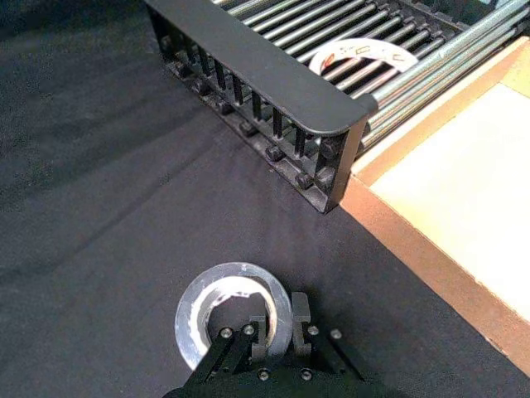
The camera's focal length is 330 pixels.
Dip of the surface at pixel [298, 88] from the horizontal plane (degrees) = 0
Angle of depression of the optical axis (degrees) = 58
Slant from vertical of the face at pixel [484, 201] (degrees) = 89
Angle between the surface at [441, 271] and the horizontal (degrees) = 88
